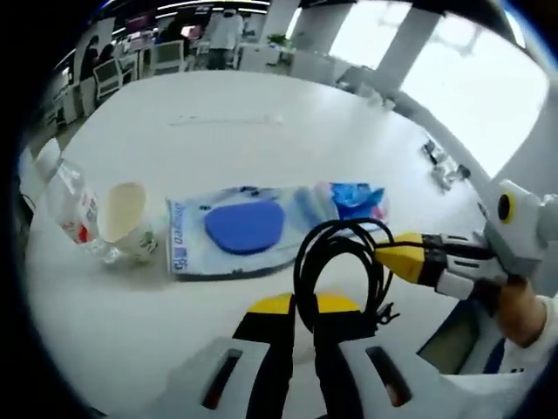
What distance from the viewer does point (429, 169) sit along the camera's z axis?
63.7cm

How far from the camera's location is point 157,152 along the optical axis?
269 mm

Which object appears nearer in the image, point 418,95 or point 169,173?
point 169,173

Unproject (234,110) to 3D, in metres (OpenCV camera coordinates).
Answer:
(-0.170, -0.283, 0.421)

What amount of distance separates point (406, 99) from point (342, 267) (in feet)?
8.56

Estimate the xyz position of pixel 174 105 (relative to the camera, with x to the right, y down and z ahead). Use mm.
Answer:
(-355, -320, 378)

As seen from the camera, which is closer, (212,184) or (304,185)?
(212,184)

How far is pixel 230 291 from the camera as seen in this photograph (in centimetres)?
19.2

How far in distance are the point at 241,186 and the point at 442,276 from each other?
28.4 centimetres

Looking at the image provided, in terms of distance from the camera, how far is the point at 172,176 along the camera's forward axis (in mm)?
252

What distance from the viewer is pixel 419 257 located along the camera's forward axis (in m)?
0.12

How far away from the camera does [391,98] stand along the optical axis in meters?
1.83

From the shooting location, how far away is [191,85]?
0.48 m

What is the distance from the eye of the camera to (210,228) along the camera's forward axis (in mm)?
216

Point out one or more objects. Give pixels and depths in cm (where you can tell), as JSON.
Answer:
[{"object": "coiled black cable", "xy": [336, 262]}, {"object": "blue-patterned packet", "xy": [240, 229], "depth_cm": 22.9}, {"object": "white counter", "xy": [261, 113], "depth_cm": 44.3}]

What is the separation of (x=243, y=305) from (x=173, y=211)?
0.473ft

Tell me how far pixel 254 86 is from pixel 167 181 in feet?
1.78

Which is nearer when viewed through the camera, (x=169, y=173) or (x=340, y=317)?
(x=340, y=317)
